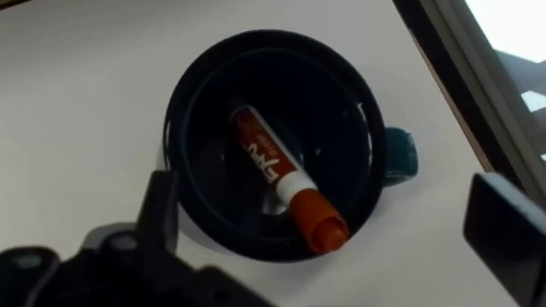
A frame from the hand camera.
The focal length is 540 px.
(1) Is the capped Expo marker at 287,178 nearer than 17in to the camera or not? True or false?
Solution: True.
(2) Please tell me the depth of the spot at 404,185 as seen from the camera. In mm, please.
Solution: Approx. 358mm.
